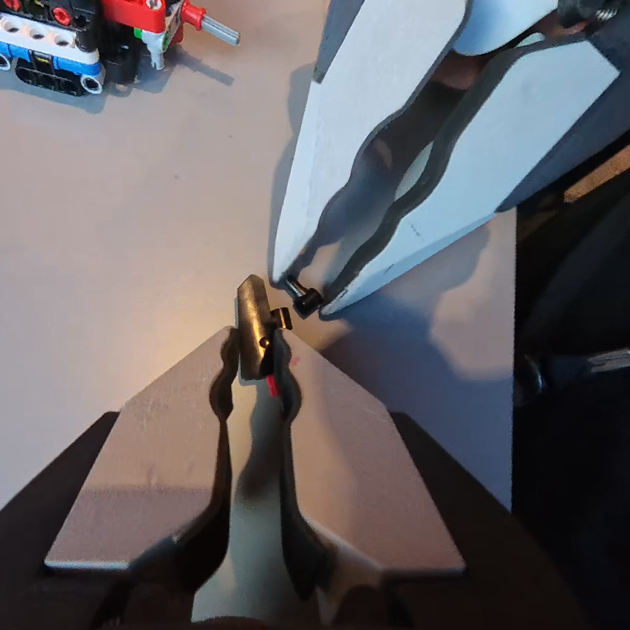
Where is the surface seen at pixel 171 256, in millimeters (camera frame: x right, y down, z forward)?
(-56, -21, 156)

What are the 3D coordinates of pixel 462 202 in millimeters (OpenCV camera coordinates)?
(43, -32, 141)

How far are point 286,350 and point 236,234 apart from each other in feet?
0.225

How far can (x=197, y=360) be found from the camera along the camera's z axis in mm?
109

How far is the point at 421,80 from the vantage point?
0.428ft

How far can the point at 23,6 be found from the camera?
5.53 inches

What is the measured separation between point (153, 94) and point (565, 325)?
218 mm

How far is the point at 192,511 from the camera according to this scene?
0.066m

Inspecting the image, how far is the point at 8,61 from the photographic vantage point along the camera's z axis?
14.9 cm

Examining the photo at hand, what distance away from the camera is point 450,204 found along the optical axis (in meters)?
0.142

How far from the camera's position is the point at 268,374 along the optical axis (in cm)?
14.6

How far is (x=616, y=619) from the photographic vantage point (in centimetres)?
19.1

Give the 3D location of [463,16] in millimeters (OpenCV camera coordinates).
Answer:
(35, -74, 125)

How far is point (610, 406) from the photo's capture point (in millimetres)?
198
